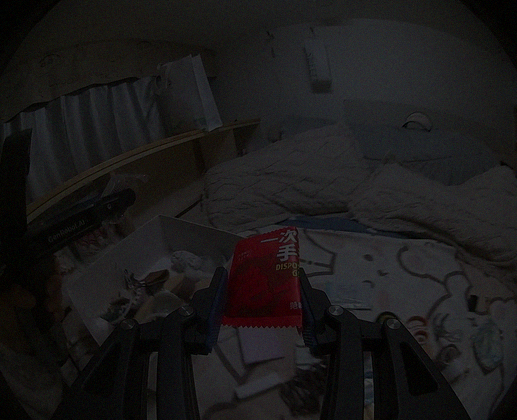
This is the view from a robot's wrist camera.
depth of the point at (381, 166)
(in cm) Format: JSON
{"result_cm": 68.2}
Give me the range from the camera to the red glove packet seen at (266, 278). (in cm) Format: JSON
{"result_cm": 10.2}
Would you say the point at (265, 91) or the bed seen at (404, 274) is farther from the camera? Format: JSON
{"result": "point at (265, 91)"}
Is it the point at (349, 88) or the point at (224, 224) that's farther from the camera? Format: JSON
{"result": "point at (349, 88)"}
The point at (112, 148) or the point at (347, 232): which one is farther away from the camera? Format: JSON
{"result": "point at (112, 148)"}
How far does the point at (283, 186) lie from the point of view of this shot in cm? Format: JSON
{"result_cm": 64.1}
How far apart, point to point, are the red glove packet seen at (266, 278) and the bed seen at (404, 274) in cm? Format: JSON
{"result_cm": 40.2}
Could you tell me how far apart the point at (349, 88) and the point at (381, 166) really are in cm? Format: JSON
{"result_cm": 57.9}
